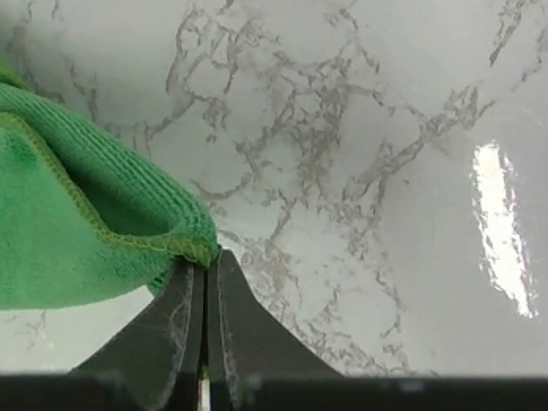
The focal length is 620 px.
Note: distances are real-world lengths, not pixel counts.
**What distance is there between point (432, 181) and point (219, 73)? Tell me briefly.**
Around 88 mm, point to point.

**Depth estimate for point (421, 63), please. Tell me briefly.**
I'd say 219 mm.

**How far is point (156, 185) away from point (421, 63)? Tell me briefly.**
Best guess: 106 mm.

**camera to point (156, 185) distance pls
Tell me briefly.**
I'd say 172 mm.

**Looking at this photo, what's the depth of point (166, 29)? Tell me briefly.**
I'd say 238 mm.

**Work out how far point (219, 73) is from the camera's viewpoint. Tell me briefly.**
Its depth is about 235 mm.

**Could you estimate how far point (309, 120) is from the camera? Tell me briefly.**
230 mm.

